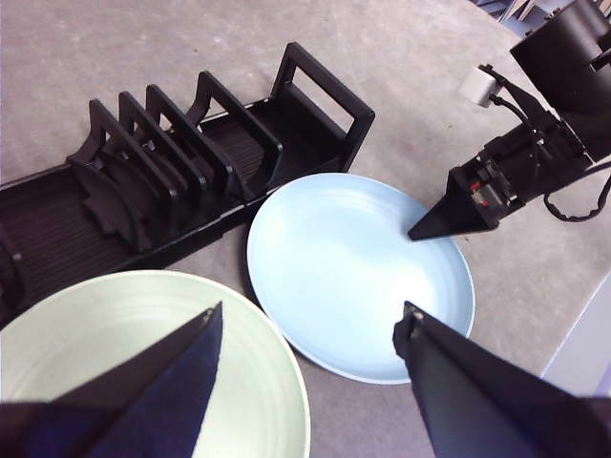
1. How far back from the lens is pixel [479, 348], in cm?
approximately 8.5 cm
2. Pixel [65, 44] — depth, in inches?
approximately 18.2 in
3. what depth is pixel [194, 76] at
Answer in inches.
approximately 18.9 in
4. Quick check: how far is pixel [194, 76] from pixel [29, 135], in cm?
approximately 17.6 cm
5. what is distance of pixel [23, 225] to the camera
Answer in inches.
approximately 12.7 in
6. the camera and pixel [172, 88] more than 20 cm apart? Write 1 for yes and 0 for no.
1
